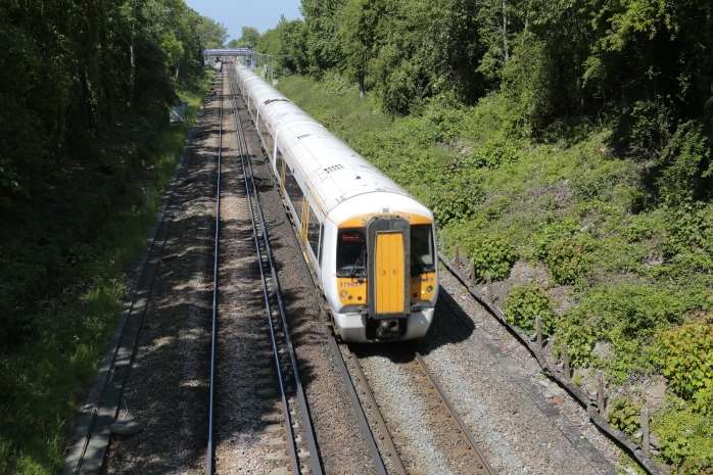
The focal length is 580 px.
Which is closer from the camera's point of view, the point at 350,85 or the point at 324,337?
the point at 324,337

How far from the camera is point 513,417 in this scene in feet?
33.3

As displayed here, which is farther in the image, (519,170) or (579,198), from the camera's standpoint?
(519,170)

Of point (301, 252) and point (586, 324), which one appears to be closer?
point (586, 324)

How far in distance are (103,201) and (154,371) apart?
35.3 feet

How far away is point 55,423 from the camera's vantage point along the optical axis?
9.80m

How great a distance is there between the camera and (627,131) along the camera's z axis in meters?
16.3

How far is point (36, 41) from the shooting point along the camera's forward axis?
59.8 ft

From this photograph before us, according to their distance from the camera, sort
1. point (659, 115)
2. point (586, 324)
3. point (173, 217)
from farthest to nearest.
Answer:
point (173, 217), point (659, 115), point (586, 324)

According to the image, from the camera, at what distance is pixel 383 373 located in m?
11.5

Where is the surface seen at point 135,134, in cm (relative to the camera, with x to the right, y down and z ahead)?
(-1163, -543, 3061)

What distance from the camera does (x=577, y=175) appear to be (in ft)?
56.0

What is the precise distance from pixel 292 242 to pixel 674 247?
11.0 meters

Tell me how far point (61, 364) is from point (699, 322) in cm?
1210

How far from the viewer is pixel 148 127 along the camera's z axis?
34000mm

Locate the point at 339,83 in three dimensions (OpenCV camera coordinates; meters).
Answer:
(-1.51, -13.82, 52.12)

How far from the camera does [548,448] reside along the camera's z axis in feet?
30.8

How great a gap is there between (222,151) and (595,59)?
24054 mm

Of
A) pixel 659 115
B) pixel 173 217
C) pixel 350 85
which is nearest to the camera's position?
pixel 659 115

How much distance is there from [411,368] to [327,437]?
2.69 meters

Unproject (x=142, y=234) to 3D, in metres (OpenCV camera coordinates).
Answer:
(-7.30, -0.10, 19.84)

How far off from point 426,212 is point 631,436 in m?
5.32

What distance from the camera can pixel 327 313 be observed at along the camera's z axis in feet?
42.3
